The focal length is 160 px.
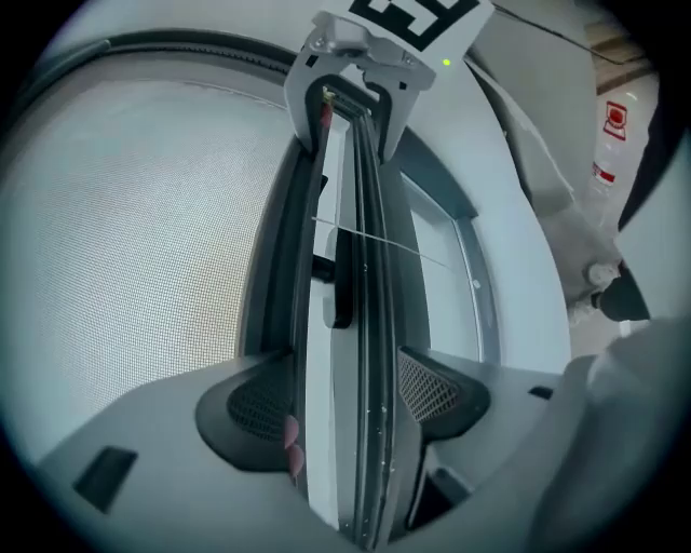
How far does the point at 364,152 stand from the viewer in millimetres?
245

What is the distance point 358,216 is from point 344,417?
0.232m

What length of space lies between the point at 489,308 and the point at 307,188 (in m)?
0.776

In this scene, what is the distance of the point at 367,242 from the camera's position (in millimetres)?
183

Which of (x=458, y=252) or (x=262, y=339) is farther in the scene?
(x=458, y=252)

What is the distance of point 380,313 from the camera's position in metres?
0.154

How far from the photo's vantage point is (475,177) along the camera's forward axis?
0.482 m

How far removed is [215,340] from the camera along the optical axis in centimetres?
12.1

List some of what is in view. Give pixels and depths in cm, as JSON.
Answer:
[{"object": "bar", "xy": [344, 287], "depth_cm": 17.0}]

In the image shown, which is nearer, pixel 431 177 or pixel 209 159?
pixel 209 159

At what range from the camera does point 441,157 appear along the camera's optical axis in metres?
0.436

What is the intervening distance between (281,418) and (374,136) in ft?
1.325

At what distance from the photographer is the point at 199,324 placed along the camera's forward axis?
0.116m

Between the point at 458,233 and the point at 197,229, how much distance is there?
3.027ft

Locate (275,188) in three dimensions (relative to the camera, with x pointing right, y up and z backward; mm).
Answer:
(-53, 65, -110)

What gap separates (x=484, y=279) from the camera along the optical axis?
57.6 cm

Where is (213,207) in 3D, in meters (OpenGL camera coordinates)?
(-0.151, 0.075, -0.149)

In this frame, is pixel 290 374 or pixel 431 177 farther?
pixel 431 177
